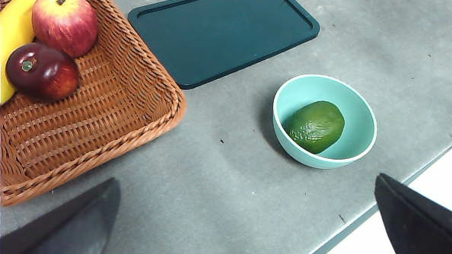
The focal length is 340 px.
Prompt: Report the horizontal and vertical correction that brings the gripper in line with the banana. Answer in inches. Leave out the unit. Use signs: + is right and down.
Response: (-10.6, -1.0)

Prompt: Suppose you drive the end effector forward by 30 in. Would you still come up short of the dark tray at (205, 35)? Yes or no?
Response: no

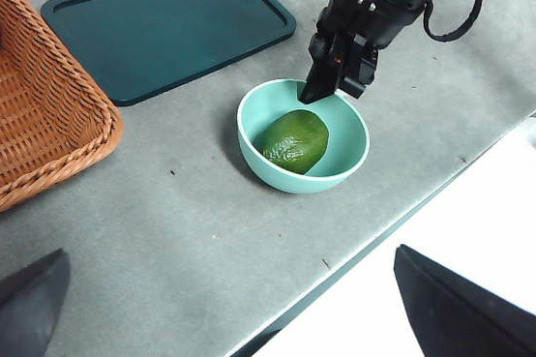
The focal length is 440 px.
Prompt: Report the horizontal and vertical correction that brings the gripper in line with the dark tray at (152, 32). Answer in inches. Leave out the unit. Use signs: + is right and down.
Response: (-3.6, -1.0)

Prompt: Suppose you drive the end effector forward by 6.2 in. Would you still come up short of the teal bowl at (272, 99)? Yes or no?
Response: yes

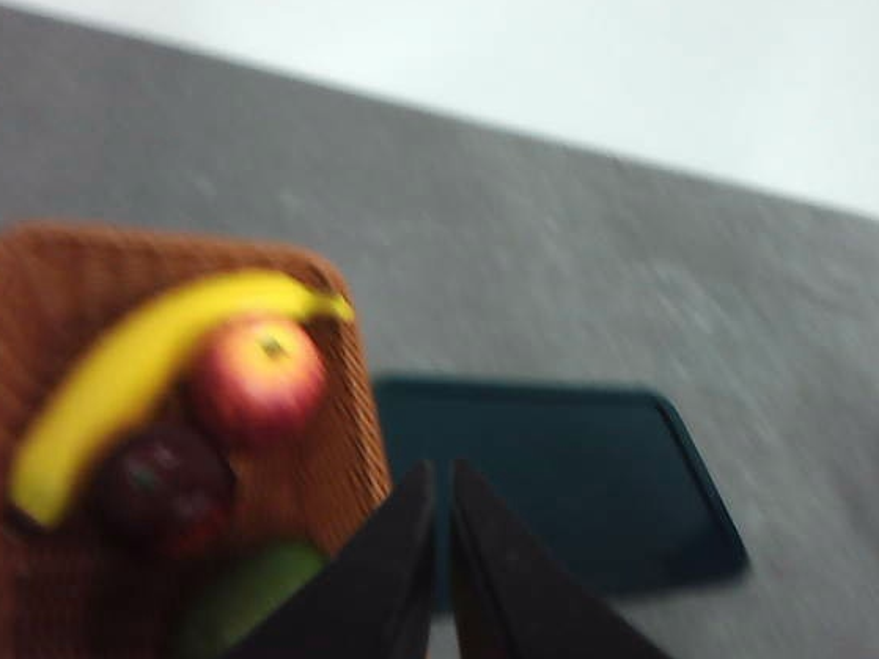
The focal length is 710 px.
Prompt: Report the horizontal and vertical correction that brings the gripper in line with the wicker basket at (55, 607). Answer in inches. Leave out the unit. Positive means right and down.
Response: (-6.8, 6.5)

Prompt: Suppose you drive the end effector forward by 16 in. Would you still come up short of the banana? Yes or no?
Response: no

